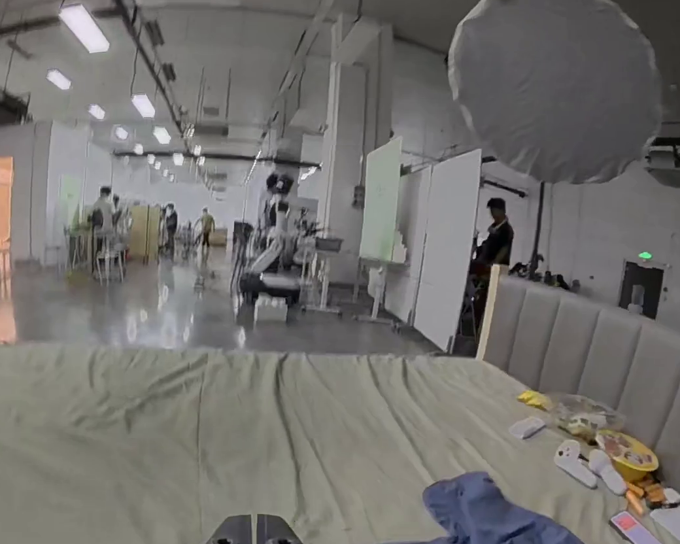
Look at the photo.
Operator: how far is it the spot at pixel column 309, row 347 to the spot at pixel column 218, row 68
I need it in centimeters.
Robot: about 692.4cm
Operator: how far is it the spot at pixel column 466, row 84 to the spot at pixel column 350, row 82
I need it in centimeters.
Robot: about 566.7cm
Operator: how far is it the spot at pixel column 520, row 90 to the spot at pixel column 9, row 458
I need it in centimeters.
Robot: about 178.5cm
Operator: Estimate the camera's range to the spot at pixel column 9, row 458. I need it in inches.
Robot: about 14.7in
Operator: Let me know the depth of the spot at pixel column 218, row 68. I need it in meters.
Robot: about 7.169m
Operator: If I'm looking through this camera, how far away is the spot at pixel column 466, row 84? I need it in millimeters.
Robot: about 1300mm
